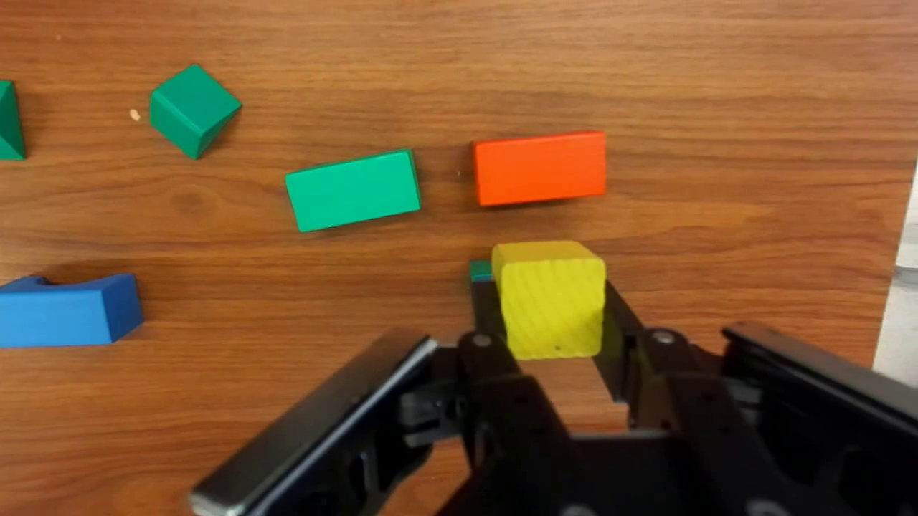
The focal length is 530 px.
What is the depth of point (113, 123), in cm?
26.8
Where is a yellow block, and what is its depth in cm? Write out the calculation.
Location: (552, 304)
Opposite edges: (500, 302), (604, 297)
Apparent size = √((604 − 500)² + (302 − 297)²) = 104 px
Real size ≈ 3.0 cm
Distance = focal length × real size / apparent size = 530 × 3.0 / 104 = 15.3 cm
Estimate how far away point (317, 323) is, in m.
0.298
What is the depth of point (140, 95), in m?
0.265
